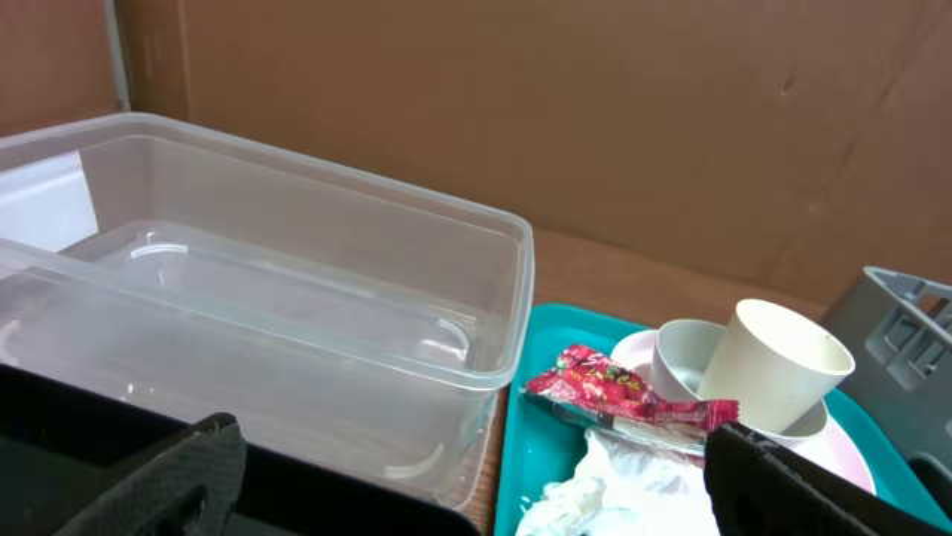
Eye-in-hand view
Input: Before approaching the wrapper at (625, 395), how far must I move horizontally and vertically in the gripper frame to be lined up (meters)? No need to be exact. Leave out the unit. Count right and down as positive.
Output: [0.10, 0.15]
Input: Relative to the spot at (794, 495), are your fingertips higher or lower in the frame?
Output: Higher
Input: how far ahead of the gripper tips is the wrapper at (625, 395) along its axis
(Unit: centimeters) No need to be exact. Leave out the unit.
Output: 18
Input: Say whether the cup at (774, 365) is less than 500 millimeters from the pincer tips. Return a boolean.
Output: True
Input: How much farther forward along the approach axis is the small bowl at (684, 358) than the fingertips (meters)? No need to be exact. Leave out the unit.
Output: 0.26
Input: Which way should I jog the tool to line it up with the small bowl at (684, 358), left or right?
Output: right
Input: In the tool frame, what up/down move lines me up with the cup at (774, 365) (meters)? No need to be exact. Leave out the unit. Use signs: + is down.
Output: 0.11
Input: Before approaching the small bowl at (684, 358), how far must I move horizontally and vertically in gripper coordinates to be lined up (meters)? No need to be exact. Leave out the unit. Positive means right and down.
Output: [0.17, 0.17]
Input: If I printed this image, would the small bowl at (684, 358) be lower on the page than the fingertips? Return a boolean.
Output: False
